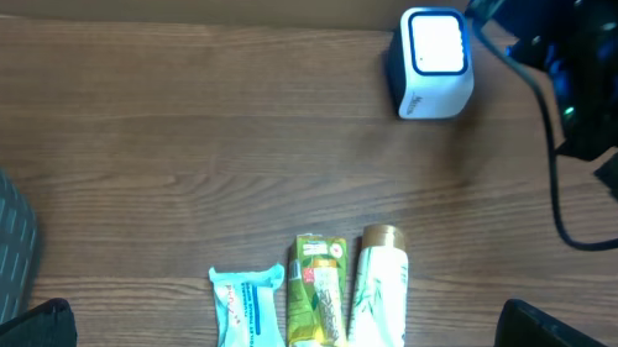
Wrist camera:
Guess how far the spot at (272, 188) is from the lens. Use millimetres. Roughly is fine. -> 477
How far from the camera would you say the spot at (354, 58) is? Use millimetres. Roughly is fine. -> 585
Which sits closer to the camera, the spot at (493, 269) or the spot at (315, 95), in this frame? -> spot at (493, 269)
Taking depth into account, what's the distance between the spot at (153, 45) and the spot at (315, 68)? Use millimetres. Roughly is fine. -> 230
